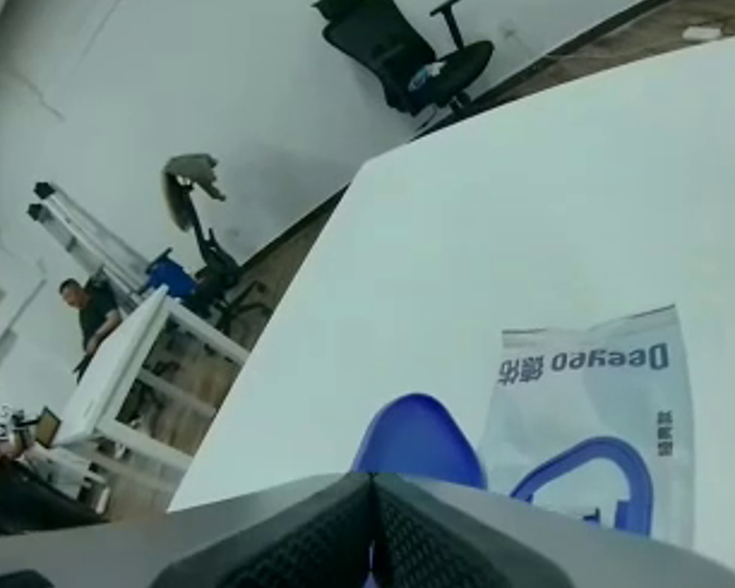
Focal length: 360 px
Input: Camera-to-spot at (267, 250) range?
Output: 2.93 m.
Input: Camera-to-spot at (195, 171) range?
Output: 1.92 m.
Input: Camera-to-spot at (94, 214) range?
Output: 2.64 m.
